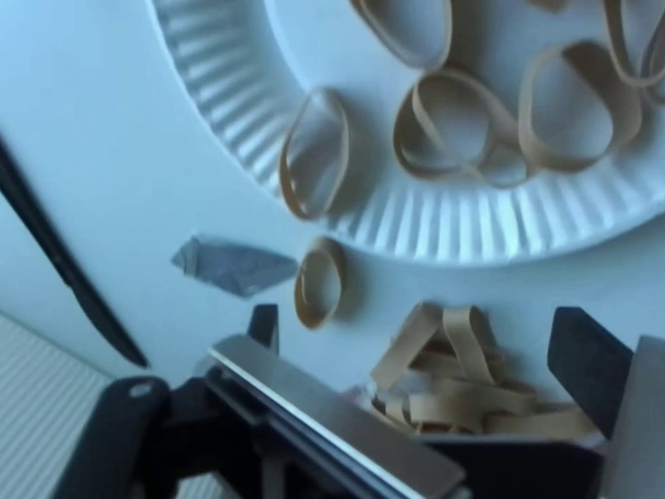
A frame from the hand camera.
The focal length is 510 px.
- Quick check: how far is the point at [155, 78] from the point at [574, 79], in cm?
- 17.2 cm.
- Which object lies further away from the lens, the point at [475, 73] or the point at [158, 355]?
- The point at [158, 355].
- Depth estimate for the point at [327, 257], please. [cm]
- 25.3 cm.
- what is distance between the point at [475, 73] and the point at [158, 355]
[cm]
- 27.2 cm.
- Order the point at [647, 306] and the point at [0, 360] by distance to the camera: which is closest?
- The point at [647, 306].
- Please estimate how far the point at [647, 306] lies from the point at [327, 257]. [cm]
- 14.7 cm.
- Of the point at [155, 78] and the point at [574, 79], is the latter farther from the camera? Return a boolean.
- False
